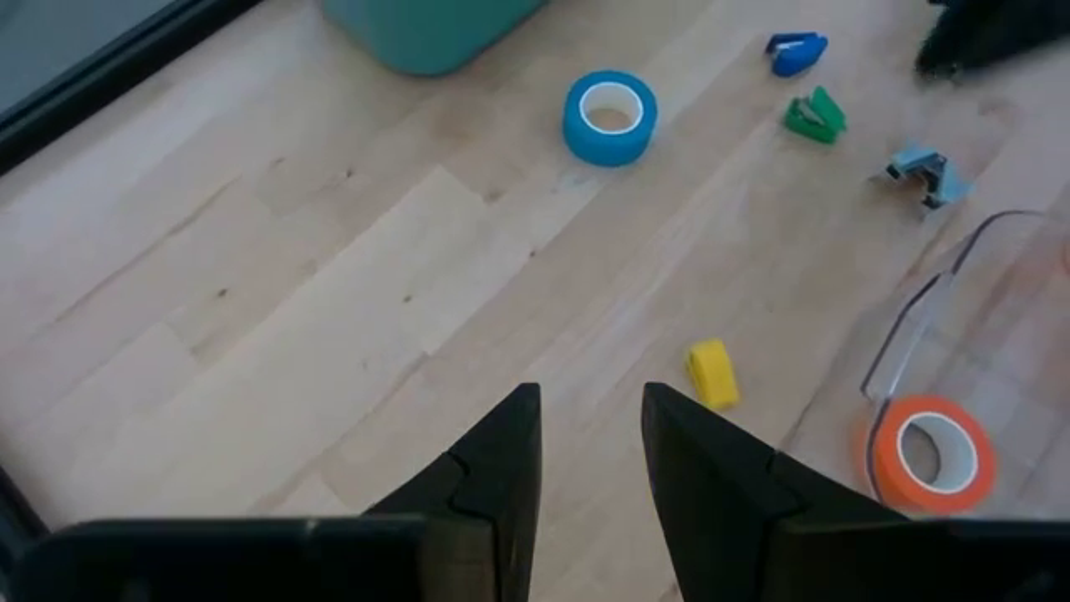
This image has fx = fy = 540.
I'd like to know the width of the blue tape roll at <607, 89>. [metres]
The blue tape roll at <607, 89>: about 0.061 metres.
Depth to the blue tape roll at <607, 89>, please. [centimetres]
Close to 37.0 centimetres.
